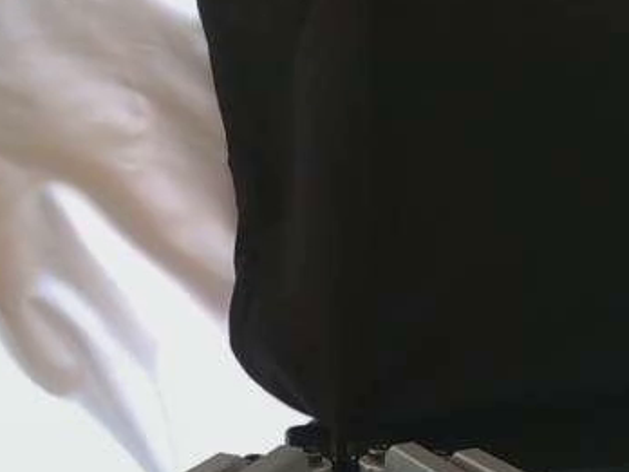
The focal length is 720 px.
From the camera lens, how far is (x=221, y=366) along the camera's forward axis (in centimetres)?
26.0

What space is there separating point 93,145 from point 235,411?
0.140 metres

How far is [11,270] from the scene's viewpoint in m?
0.262

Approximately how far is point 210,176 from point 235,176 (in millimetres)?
11

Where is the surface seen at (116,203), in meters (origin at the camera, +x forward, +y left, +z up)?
(0.294, 0.082, 0.013)

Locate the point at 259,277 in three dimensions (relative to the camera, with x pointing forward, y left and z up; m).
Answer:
(0.280, 0.022, -0.017)

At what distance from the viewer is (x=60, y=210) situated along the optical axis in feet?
0.937

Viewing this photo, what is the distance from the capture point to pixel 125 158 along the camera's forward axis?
315 mm

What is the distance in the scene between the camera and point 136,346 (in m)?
0.257

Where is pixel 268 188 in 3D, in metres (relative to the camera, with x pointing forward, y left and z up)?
(0.319, 0.021, 0.021)

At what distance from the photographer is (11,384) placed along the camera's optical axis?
0.233 meters

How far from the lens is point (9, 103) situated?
333mm

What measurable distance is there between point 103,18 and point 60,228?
0.164m

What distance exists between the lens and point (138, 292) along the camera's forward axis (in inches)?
10.56

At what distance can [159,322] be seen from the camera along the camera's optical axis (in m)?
0.263
